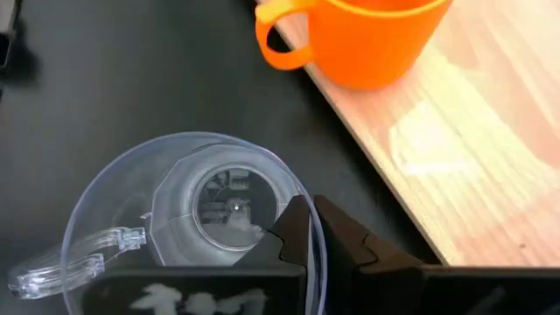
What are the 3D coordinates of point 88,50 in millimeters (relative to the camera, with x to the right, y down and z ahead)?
(-220, -126, 323)

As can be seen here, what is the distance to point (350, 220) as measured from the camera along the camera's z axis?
8.2 cm

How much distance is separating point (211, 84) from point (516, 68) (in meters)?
0.26

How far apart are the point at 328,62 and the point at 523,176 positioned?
15.0cm

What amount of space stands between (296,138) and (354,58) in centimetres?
10.4

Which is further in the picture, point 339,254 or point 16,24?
point 16,24

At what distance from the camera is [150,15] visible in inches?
12.81

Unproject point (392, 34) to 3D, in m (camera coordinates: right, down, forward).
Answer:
(0.059, -0.066, 0.149)

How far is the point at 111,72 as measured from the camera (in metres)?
0.31

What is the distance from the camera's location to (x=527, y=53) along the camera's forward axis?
0.21 m

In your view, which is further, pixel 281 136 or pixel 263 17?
pixel 281 136

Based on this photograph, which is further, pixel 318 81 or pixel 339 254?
pixel 318 81

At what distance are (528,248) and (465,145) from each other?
0.241 feet

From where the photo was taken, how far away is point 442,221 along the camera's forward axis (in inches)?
7.37

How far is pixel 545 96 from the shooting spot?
19.7 centimetres

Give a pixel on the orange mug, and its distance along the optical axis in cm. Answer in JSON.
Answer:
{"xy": [367, 39], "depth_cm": 15.5}

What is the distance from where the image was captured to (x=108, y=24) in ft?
1.08

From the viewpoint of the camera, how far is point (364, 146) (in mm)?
214
